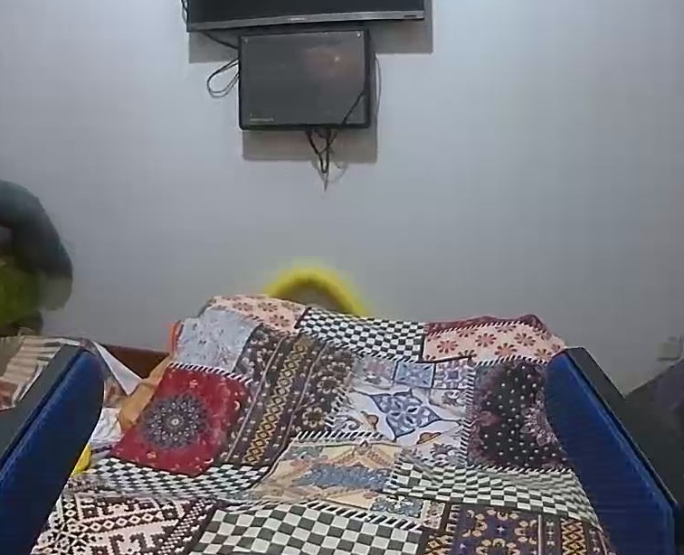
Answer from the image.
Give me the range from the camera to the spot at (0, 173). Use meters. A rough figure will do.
It's about 1.84 m away.
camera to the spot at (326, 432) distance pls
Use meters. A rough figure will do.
Depth: 0.81 m.
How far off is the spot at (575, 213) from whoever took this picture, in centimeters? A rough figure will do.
Approximately 160 cm.
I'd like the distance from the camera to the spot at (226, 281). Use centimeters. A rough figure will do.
The camera is 182 cm from the spot at (226, 281).
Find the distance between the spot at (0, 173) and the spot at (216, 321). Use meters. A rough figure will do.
Somewhere around 1.45 m.
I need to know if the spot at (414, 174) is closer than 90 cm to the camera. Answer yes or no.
No
